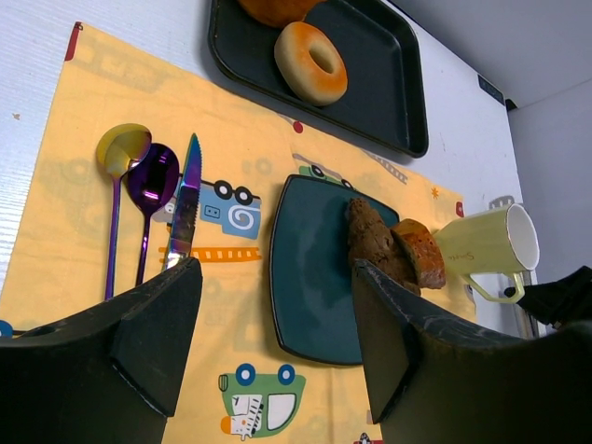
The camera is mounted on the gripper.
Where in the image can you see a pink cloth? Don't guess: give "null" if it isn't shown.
null
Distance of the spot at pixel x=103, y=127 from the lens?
286 millimeters
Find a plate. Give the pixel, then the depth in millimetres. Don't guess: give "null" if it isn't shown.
x=309, y=278, 356 millimeters
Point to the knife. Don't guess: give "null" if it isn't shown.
x=184, y=203
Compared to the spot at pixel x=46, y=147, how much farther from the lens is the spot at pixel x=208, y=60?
103 millimeters
